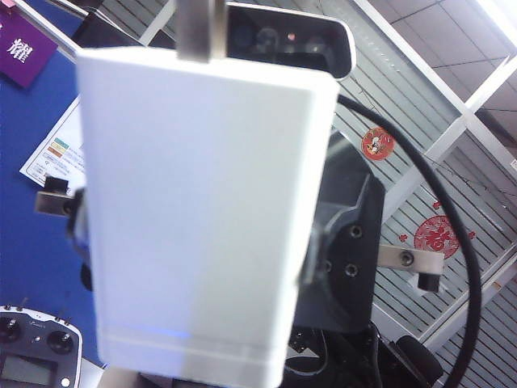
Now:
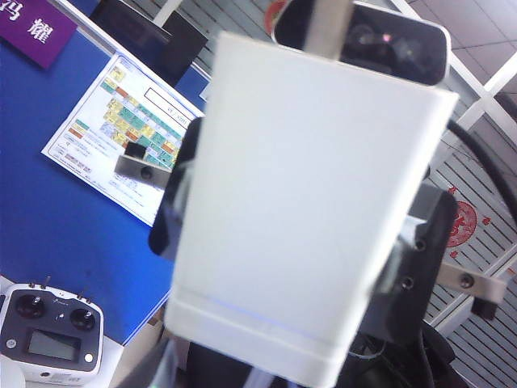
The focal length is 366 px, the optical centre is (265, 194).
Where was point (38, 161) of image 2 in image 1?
[17, 180]
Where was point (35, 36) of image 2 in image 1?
[15, 56]
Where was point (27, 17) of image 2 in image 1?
[7, 37]
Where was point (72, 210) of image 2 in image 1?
[50, 230]
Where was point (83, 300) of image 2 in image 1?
[61, 322]
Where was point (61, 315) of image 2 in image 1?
[38, 338]
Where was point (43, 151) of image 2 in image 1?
[21, 170]
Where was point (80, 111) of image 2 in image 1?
[60, 130]
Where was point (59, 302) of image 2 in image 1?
[36, 325]
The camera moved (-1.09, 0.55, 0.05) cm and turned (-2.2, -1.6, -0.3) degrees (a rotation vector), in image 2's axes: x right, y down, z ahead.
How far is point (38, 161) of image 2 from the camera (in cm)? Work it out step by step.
In image 1: (17, 180)
Lens distortion: small
With the camera's turn undone = (17, 180) rotated by (2.2, 1.6, 0.3) degrees = (31, 165)
Parallax in x = 31 - 38 = -7 px, too small to triangulate
Estimated depth ≈ 49.0 cm
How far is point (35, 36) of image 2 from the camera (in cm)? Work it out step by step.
In image 1: (15, 56)
Lens distortion: small
With the camera's turn undone = (15, 56) rotated by (2.2, 1.6, 0.3) degrees = (27, 41)
Parallax in x = 27 - 35 = -8 px, too small to triangulate
Estimated depth ≈ 43.8 cm
